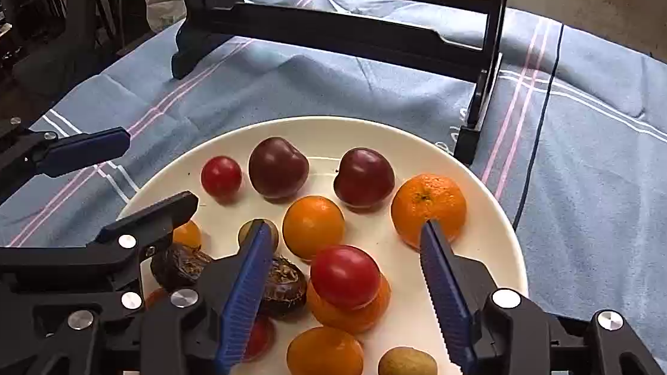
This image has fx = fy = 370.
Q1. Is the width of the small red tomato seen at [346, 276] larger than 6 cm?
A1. no

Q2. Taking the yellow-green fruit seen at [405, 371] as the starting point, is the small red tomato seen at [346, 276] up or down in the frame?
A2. up

